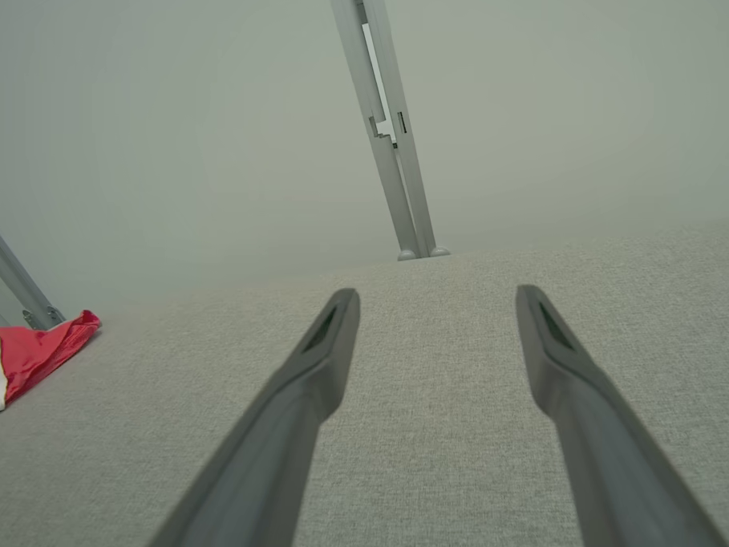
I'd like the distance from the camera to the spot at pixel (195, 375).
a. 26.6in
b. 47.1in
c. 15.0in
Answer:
c.
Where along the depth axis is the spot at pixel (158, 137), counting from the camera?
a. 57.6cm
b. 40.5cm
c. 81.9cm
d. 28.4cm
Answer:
c.
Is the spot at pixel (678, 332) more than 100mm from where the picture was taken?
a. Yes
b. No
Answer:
a.
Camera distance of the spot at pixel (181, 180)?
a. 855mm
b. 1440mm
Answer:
a.
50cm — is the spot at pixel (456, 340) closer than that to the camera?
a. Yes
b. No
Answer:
a.
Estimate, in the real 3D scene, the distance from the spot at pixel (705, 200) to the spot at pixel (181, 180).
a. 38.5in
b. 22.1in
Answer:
a.
